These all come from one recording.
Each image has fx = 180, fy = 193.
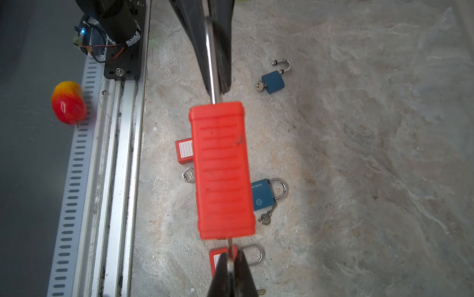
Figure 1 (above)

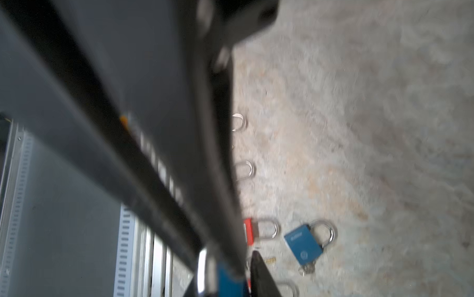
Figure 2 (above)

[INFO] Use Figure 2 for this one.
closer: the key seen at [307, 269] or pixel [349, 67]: The key seen at [307, 269]
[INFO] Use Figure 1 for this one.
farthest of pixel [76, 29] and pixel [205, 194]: Pixel [76, 29]
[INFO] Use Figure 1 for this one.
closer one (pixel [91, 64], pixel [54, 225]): Pixel [54, 225]
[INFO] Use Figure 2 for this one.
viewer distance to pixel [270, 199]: 30.2 cm
